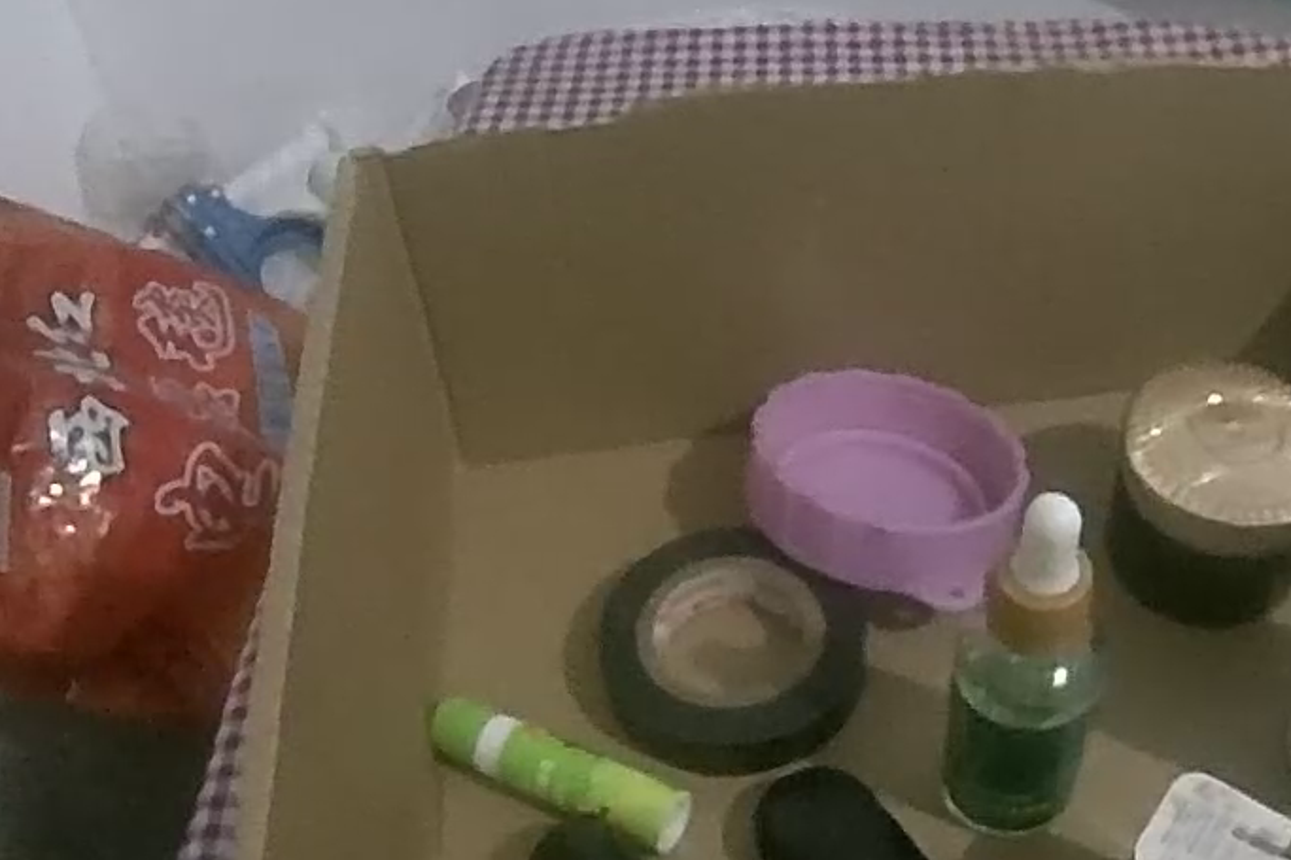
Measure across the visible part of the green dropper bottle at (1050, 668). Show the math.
Real span ≈ 3.0 cm
Endpoints: (963, 646), (1100, 682)
Span in the image = √((1100 - 963)² + (682 - 646)²) = 142 px
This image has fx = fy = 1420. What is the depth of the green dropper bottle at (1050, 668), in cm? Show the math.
Distance from the camera = focal length · real span / span in the image = 1420 · 3.0 / 142 = 30.0 cm
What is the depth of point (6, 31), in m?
0.924
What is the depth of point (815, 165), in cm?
33.4
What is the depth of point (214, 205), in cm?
97.9
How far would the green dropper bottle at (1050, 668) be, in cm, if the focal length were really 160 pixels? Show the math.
Distance from the camera = focal length · real span / span in the image = 160 · 3.0 / 142 = 3.4 cm
